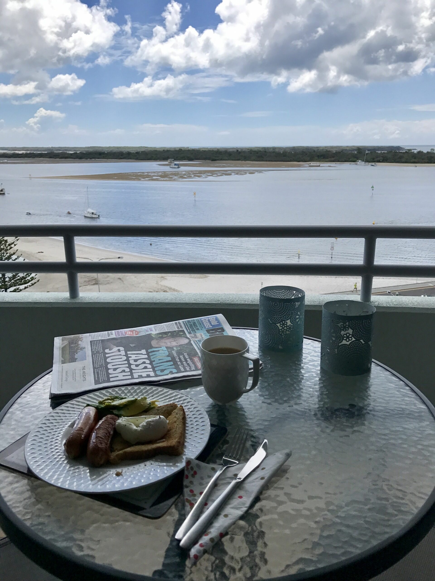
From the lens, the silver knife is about 716 mm away.
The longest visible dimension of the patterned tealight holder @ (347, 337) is 135 mm.
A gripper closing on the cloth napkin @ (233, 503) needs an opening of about 98 mm.
